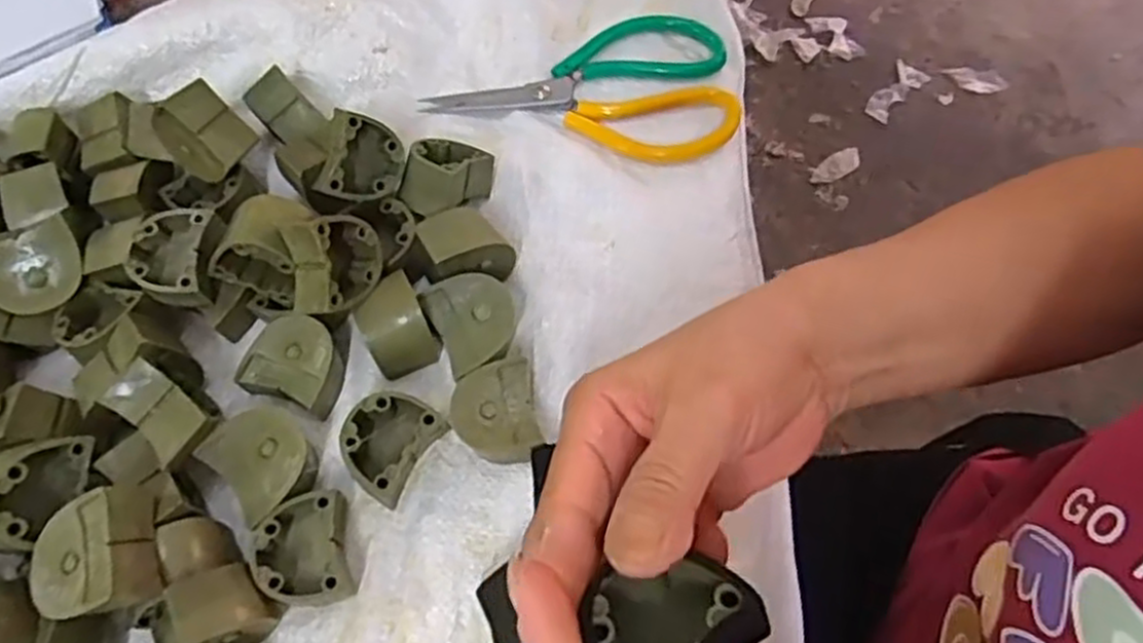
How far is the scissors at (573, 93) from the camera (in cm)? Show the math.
Edge pixels: (438, 95), (707, 156)
Actual size parallel to the image plane: about 17.6 cm
Size in pixels = sqrt((707 - 438)^2 + (156 - 95)^2) = 276 px
Focal length: about 770 px
Depth = focal length * actual size / size in pixels = 770 * 17.6 / 276 = 49.1 cm
